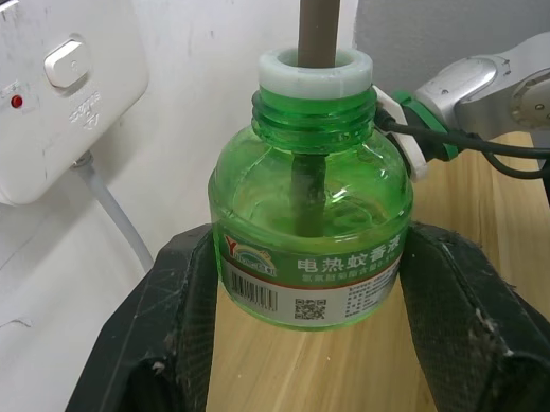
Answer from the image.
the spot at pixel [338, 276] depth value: 8.2 centimetres
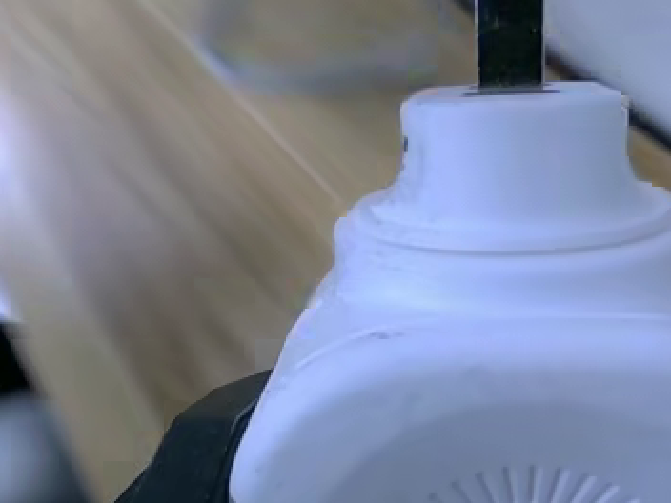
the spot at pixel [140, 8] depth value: 50.8 centimetres
